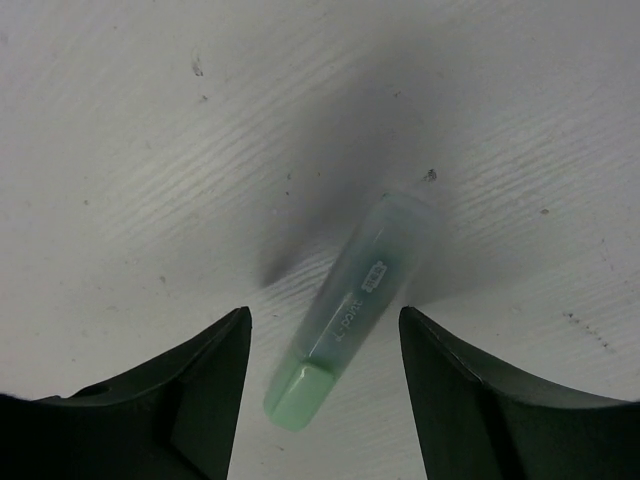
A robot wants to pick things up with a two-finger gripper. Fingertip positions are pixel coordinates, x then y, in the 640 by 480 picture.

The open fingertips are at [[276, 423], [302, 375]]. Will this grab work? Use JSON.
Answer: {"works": false, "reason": "finger_hits_object"}

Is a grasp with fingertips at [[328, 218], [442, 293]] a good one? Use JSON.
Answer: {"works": false, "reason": "slips"}

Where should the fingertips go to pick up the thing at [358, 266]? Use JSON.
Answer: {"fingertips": [[284, 327], [372, 363]]}

